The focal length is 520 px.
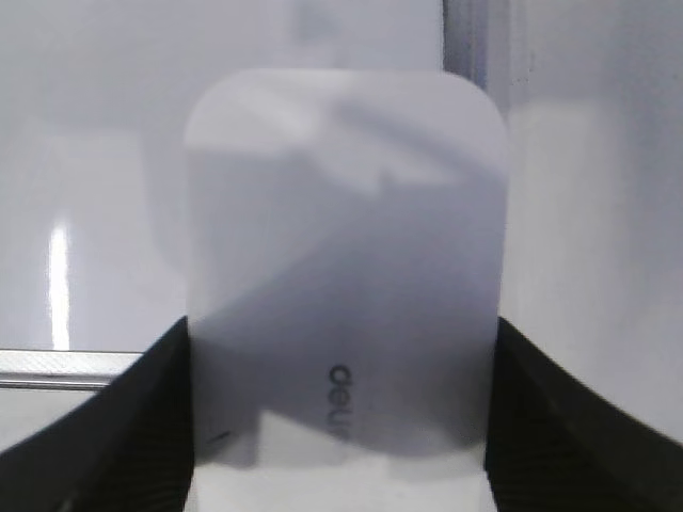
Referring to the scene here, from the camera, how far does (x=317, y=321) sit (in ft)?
0.338

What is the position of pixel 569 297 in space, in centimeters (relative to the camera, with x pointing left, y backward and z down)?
(-10.2, -23.7, 2.7)

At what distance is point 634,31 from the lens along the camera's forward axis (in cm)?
23.0

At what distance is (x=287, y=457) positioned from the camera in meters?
0.109

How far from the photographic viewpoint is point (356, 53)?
23.5 centimetres

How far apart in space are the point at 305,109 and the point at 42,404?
237 mm

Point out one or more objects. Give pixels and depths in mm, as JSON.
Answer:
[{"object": "eraser", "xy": [344, 256], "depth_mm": 101}]

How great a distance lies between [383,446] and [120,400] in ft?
0.176

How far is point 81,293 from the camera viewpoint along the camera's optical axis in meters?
0.252

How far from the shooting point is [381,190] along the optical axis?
0.099m

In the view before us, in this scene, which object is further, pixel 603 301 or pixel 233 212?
pixel 603 301

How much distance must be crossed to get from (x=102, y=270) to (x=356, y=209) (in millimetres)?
192

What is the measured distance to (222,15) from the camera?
240mm

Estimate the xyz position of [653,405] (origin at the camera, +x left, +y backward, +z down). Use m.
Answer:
(-0.139, -0.236, 0.076)

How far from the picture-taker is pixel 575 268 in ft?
0.776

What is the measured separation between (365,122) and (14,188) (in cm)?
22.4

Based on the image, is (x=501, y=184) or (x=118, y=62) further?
(x=118, y=62)
